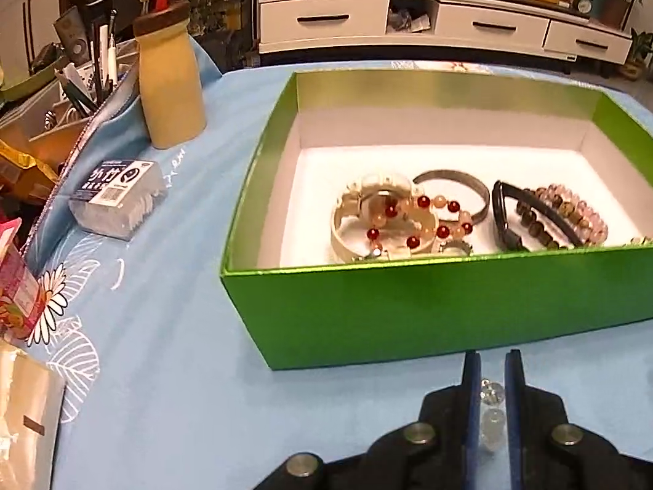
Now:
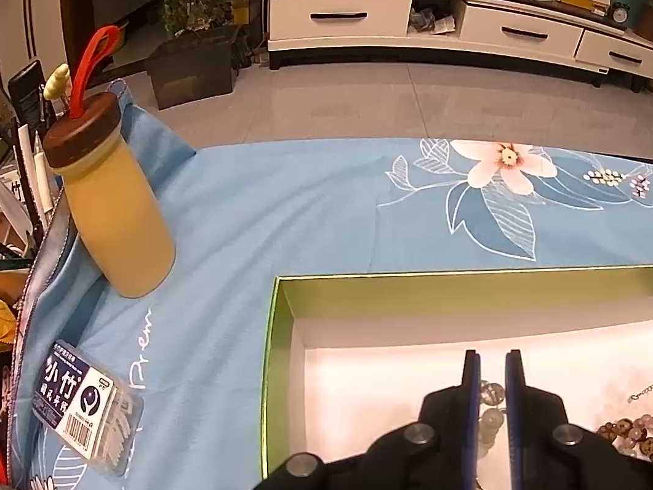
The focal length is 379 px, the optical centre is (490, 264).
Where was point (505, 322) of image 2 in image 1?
[443, 123]
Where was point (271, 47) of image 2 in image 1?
[261, 49]
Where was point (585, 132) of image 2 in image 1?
hidden
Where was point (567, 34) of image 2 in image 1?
[534, 25]
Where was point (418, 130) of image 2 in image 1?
hidden
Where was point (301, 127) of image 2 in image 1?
hidden
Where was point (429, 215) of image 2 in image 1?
hidden
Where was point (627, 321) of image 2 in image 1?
[546, 144]
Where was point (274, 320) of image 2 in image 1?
[290, 84]
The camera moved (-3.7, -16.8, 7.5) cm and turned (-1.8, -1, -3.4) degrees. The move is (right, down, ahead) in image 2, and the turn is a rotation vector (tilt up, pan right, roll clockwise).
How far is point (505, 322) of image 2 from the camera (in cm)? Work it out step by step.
Match in image 1: (443, 123)
Lens distortion: too large to triangulate
Depth by eye ≈ 22.9 cm
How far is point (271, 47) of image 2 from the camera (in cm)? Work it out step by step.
Match in image 1: (261, 49)
Lens distortion: too large to triangulate
Depth by eye ≈ 119.9 cm
